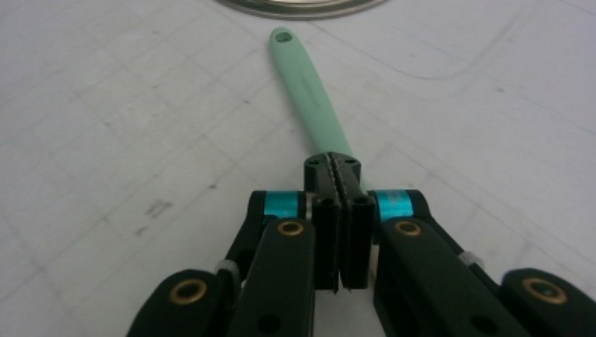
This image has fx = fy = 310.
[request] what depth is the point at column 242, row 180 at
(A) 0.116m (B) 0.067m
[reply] A
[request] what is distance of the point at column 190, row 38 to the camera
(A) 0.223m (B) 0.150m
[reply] B
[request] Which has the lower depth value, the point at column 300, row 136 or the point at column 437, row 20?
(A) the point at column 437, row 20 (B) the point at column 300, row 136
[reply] B
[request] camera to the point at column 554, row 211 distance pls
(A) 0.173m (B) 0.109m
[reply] B
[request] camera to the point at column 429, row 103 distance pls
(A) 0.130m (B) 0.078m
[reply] A
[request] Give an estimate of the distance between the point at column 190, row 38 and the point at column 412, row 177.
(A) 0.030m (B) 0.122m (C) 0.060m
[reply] B
